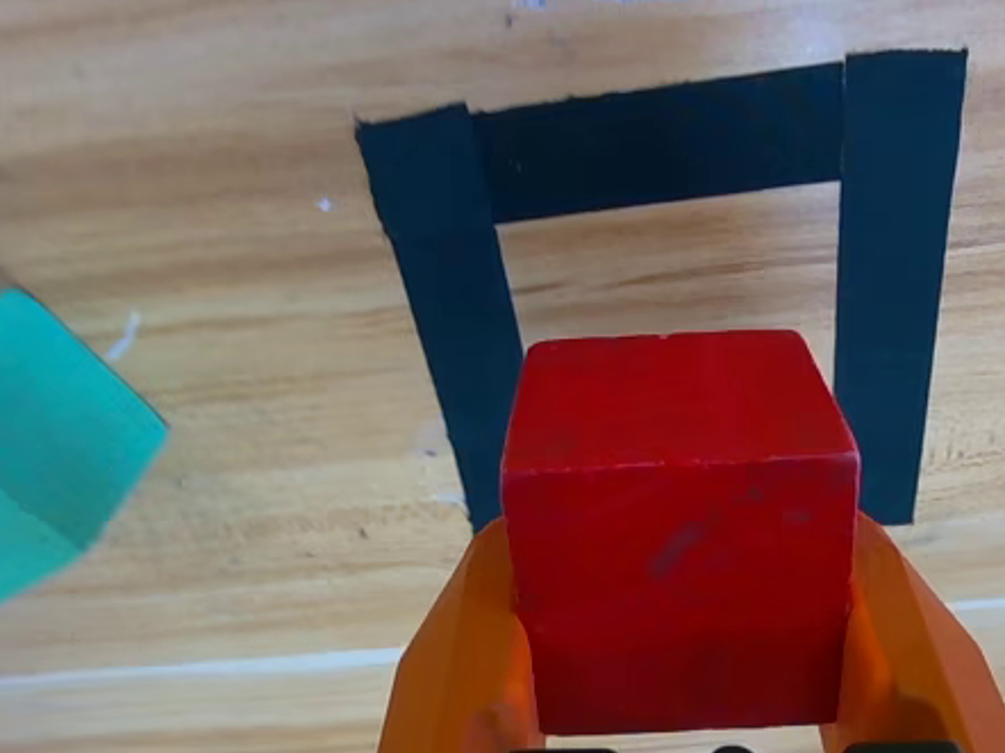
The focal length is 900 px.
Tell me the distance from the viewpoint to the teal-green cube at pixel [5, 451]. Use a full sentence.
By my estimate, the teal-green cube at pixel [5, 451] is 153 mm from the camera.
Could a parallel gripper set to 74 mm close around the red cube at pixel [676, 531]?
yes
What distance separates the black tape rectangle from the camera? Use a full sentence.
By my estimate, the black tape rectangle is 169 mm from the camera.
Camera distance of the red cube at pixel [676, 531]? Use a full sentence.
The camera's distance to the red cube at pixel [676, 531] comes out to 104 mm.
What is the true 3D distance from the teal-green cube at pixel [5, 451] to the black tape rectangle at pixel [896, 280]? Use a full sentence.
The straight-line distance between the teal-green cube at pixel [5, 451] and the black tape rectangle is 163 mm.
